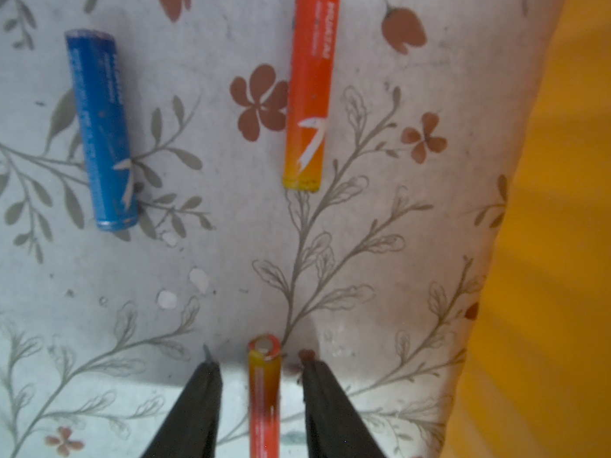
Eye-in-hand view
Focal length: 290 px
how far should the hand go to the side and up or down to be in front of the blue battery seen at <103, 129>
Shift 41 millimeters to the left and 72 millimeters up.
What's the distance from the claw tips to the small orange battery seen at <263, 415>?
About 10 millimeters straight-line.
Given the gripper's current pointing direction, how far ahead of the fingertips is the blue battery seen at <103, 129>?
The blue battery seen at <103, 129> is 12 millimeters ahead.
